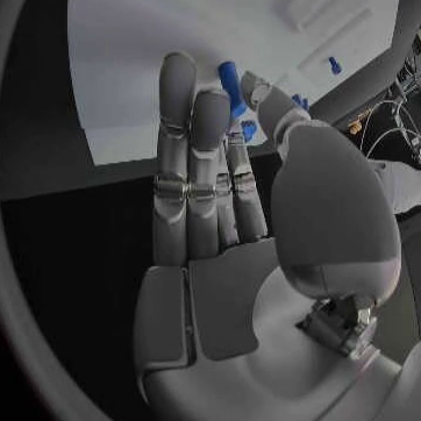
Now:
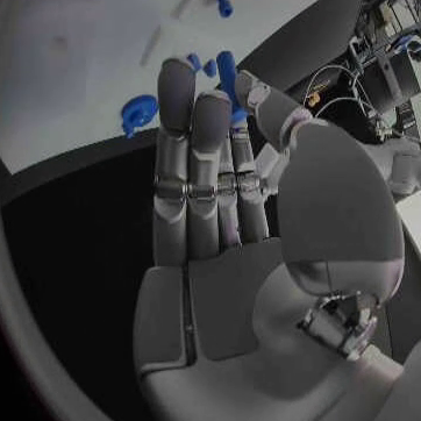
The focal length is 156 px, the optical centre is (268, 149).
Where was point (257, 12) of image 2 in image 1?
[344, 65]
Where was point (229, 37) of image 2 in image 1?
[321, 82]
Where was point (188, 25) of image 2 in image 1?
[304, 73]
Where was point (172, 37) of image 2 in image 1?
[290, 80]
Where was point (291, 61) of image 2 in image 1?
[351, 97]
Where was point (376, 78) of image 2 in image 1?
[420, 106]
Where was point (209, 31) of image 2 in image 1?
[313, 78]
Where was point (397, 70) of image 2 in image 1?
out of view
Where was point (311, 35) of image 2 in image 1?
[370, 76]
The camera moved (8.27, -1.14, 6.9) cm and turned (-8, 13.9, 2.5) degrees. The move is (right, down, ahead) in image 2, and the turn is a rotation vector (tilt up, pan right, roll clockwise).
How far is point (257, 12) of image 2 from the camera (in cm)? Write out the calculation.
Match in image 1: (344, 65)
Lens distortion: too large to triangulate
Estimated depth ≈ 17.7 cm
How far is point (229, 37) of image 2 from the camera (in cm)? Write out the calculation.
Match in image 1: (321, 82)
Lens distortion: too large to triangulate
Estimated depth ≈ 19.7 cm
